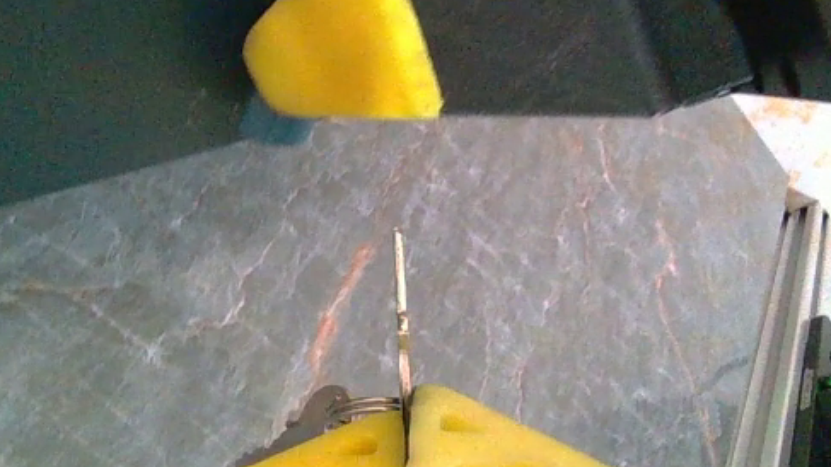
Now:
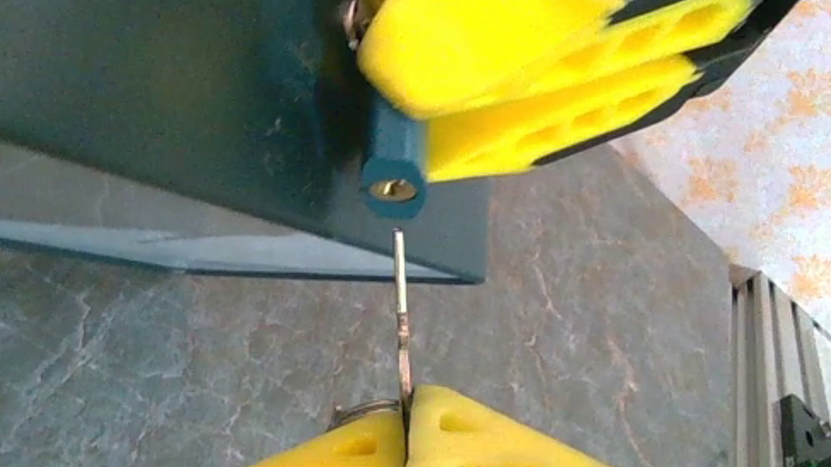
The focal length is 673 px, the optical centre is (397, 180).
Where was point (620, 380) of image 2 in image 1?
[661, 261]
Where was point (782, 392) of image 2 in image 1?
[814, 313]
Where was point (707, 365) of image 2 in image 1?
[747, 270]
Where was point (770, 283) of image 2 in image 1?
[824, 215]
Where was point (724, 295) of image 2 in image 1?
[776, 214]
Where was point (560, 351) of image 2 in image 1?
[609, 220]
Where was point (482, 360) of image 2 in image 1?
[532, 208]
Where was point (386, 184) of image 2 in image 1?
moved
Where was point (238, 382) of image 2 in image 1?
[298, 166]
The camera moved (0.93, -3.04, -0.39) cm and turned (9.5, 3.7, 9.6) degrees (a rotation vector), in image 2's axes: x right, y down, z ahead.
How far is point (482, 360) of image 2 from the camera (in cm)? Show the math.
Same point in image 1: (532, 208)
Lens distortion: small
Without the rotation = (532, 208) rotated by (-9.5, -3.7, -9.6) degrees = (502, 300)
Shift in y = 300 - 360 = -60 px
Pixels from centre = 300 - 180 = 120 px
Depth = (focal length * move down - pixels from centre * move ahead) / shift = (673 * (-3.04) - 120 * (-0.39)) / (-60) = (-2045.92 - (-46.8)) / (-60) = -1999.12 / (-60) = 33.3 cm
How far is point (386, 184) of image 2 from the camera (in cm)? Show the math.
Same point in image 1: it moved, so can't triangulate
Depth ≈ 10.6 cm
